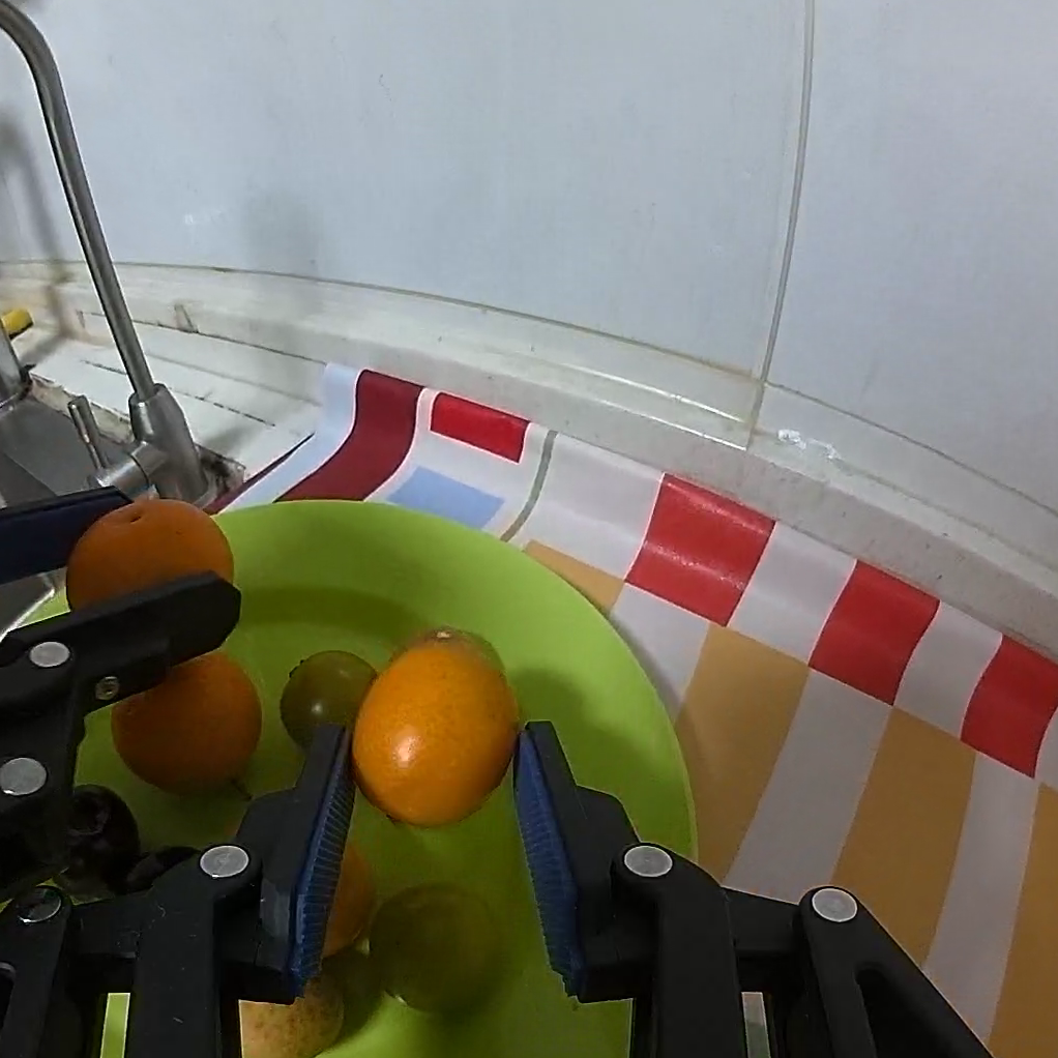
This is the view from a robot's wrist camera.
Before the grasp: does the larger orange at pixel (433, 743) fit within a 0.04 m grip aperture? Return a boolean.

True

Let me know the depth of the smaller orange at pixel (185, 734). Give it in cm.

Around 14.2 cm.

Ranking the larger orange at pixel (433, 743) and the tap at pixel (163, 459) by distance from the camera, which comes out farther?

The tap, by depth.

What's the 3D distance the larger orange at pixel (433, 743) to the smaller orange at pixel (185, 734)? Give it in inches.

I'd say 2.8 in.

